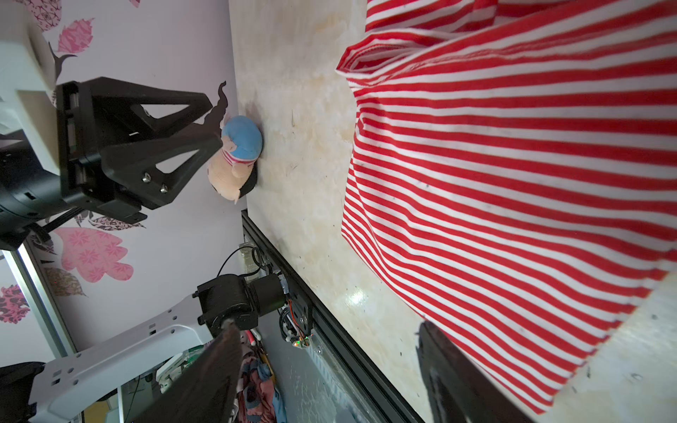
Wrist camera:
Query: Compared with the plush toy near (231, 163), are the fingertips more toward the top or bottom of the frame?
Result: bottom
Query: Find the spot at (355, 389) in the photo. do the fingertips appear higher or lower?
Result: higher
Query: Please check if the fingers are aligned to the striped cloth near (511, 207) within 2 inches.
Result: no
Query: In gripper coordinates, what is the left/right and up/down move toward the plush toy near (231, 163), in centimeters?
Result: left by 19.5 centimeters; down by 4.9 centimeters
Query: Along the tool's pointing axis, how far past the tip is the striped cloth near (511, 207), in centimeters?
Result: 5.8 centimeters
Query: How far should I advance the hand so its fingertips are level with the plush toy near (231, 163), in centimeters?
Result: 37.7 centimeters
